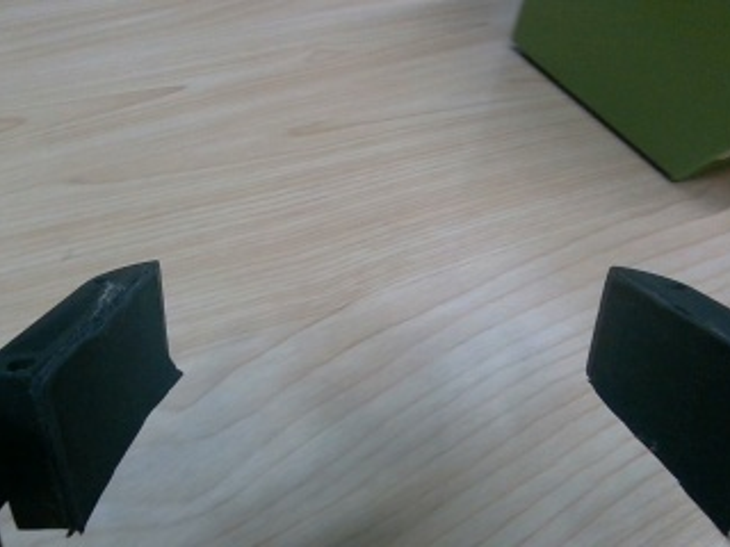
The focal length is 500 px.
> When you look at this photo, can you tell me which of the two, the spot at (484, 475) or the spot at (633, 92), is positioned farther away from the camera that took it?
A: the spot at (633, 92) B: the spot at (484, 475)
A
> How far does the camera sit from the spot at (101, 76)?
A: 2.8 centimetres B: 23.1 centimetres C: 5.6 centimetres D: 11.4 centimetres
B
> Quick one: depth of the spot at (382, 39)?
A: 8.6 centimetres B: 12.6 centimetres C: 18.4 centimetres D: 27.0 centimetres
D
